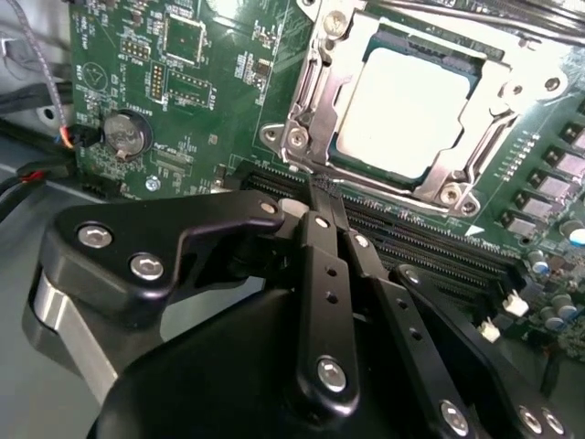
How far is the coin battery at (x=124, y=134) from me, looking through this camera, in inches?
about 6.6 in
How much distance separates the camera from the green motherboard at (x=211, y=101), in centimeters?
about 15.8 cm
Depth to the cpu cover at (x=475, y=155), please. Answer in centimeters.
about 14.4 cm
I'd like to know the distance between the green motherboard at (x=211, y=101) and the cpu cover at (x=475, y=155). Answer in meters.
about 0.113 m
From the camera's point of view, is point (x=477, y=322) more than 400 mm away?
no
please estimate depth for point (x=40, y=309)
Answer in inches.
about 3.0 in
